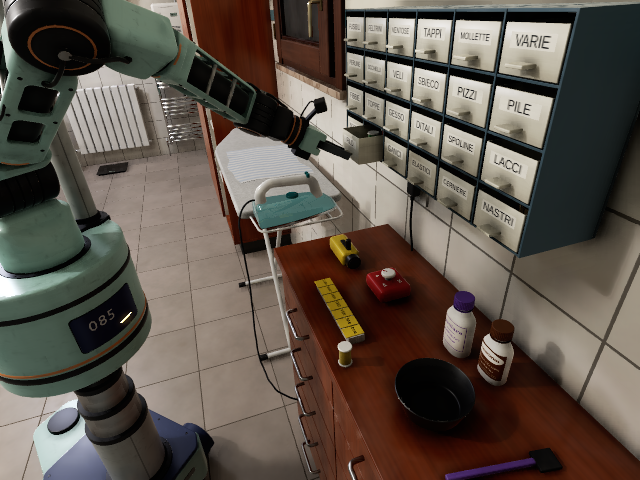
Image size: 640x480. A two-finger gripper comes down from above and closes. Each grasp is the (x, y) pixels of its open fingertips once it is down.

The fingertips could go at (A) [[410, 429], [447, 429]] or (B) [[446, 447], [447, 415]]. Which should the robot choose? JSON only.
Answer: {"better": "B", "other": "finger_hits_object"}

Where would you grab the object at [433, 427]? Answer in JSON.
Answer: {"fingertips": [[426, 413], [426, 445]]}

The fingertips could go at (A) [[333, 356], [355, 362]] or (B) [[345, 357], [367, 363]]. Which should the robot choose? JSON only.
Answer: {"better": "A", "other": "finger_hits_object"}

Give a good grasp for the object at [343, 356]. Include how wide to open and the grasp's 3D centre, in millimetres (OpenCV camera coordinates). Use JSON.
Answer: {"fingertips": [[333, 357], [356, 357]], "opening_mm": 45, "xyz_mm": [49, 229, 780]}

